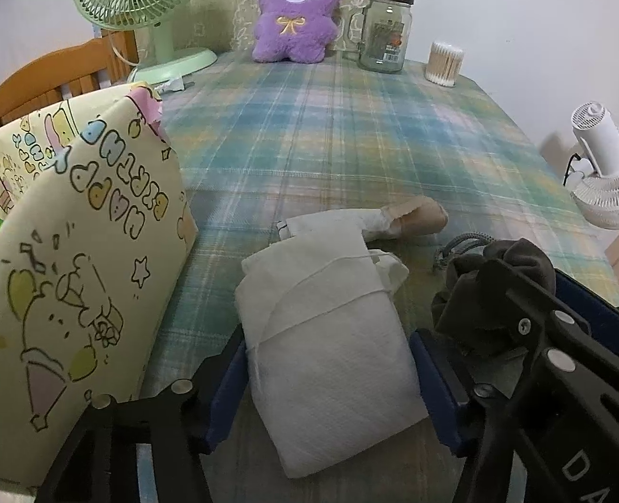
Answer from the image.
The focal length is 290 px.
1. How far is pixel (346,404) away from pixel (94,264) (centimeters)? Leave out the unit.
9.7
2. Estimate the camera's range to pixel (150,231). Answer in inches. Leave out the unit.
4.4
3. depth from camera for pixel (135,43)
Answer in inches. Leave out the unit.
17.4
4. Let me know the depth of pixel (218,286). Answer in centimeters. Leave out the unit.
15.0
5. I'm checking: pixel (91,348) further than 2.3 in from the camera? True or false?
True.
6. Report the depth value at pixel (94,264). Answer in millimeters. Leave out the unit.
78
